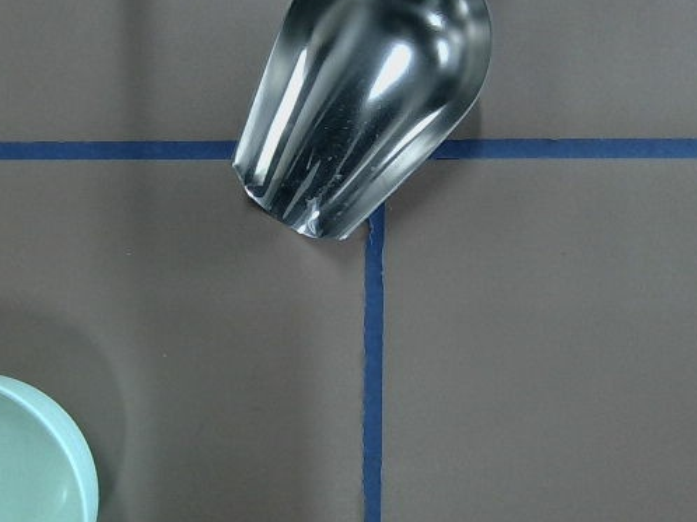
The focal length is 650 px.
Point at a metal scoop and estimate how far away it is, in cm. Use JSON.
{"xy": [363, 87], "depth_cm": 31.3}
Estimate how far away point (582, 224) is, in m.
0.33
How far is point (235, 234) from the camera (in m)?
0.35
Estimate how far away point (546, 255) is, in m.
0.33
